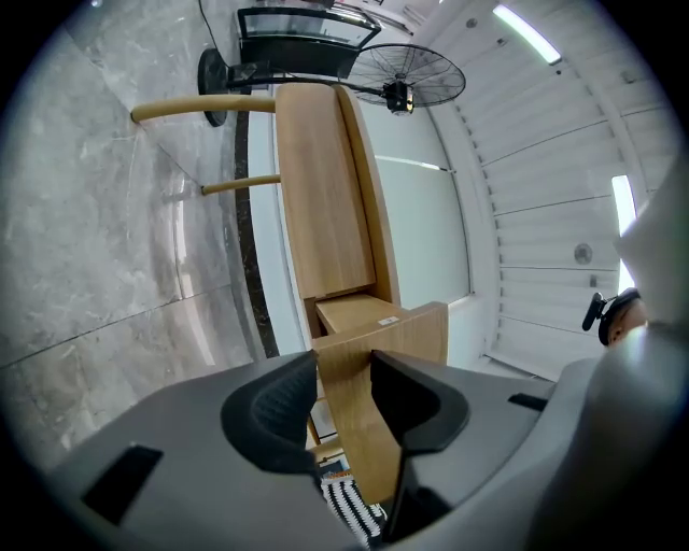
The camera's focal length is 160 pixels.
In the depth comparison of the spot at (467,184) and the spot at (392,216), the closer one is the spot at (392,216).
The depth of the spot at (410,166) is 1.83 m.
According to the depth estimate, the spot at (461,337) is 1.92 m from the camera.
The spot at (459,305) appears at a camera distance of 1.99 m.
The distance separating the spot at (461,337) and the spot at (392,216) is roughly 1.89 m.
